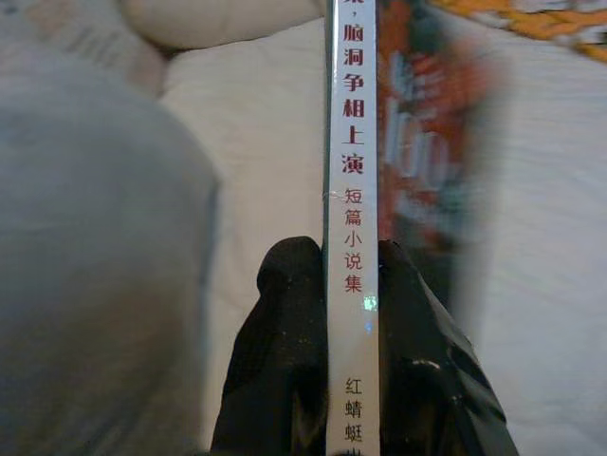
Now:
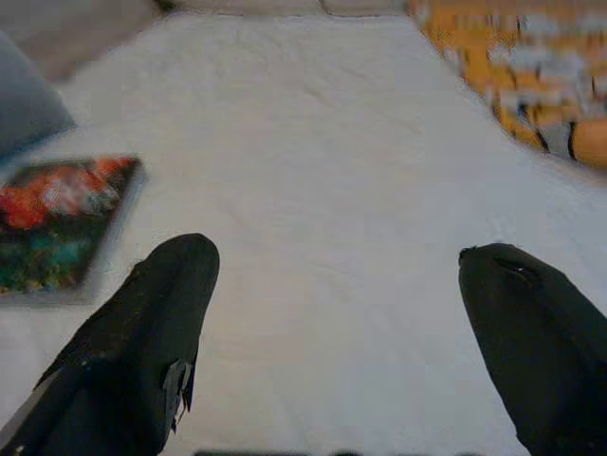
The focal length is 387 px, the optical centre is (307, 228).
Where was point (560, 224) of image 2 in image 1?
out of view
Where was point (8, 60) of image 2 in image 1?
[185, 137]
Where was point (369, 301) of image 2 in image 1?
out of view
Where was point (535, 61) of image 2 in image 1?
out of view
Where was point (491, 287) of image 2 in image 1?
on the gripper
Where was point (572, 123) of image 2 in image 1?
out of view
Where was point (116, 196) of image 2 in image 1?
hidden
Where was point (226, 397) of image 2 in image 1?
out of view
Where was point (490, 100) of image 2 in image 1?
[564, 44]
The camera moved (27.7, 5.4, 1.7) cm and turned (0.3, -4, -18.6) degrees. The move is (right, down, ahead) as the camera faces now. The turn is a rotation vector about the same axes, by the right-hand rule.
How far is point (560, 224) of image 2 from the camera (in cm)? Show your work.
Match in image 1: out of view, so can't triangulate
Depth by eye ≈ 40.0 cm
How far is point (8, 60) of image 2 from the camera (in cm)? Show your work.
Match in image 1: (185, 137)
Lens distortion: small
Corrected for the turn = (185, 137) rotated by (-0.3, 4, 18.6) degrees = (248, 111)
Parallax in x = 248 − 8 = 240 px
Pixels from centre = 248 − 307 = -59 px
Depth = (focal length × move right − pixels from centre × move ahead) / parallax = (387 × 27.7 − (-59) × 1.7) / 240 = (10719.9 − (-100.3)) / 240 = 10820.2 / 240 = 45.1 cm
